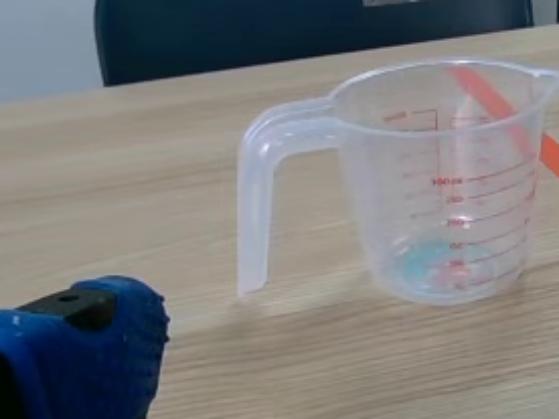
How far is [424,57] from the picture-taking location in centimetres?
68.7

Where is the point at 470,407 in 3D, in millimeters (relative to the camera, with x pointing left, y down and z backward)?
(-70, 73, -282)

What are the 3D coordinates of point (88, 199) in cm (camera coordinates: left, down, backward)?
(11.2, -0.4, -50.5)

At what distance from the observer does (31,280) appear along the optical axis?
0.42 metres

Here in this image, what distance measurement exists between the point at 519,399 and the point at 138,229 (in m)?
0.25

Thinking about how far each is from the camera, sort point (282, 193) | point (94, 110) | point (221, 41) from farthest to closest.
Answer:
point (221, 41)
point (94, 110)
point (282, 193)

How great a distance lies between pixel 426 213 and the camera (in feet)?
1.03

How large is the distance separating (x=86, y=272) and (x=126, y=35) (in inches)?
16.95

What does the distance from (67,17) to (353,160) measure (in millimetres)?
1481

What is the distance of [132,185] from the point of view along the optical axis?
20.31 inches

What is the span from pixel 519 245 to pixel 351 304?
79 mm

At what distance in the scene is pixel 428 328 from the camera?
1.088ft

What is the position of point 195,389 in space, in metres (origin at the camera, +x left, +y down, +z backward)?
(0.033, 0.072, -0.318)

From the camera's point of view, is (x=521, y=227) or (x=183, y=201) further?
(x=183, y=201)

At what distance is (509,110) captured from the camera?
353mm

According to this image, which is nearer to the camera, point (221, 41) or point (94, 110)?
point (94, 110)

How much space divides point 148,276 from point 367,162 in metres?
0.14

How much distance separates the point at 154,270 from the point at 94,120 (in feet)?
0.84

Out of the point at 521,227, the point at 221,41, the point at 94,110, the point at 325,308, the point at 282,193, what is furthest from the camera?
the point at 221,41

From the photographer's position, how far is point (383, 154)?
310 millimetres

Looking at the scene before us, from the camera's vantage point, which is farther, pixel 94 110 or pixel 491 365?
pixel 94 110

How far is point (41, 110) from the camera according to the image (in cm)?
67.5

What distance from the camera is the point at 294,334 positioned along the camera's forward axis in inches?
13.52
